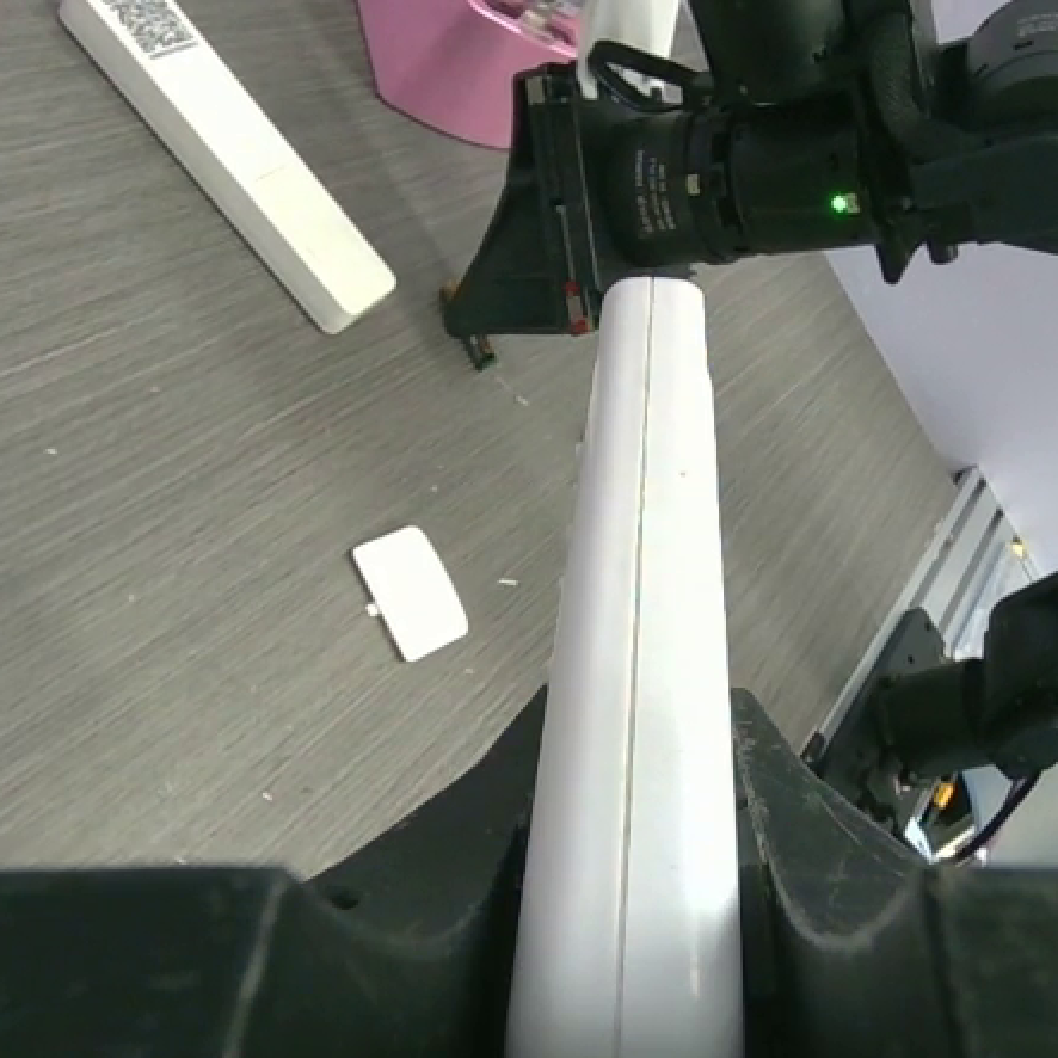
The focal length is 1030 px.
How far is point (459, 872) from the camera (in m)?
0.080
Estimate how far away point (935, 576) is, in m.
0.744
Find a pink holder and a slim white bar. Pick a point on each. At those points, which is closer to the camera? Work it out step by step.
Pink holder: at (450, 46), depth ≈ 47.0 cm
Slim white bar: at (266, 185), depth ≈ 39.7 cm
Depths: 39.7 < 47.0
Answer: slim white bar
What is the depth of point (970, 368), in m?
0.807
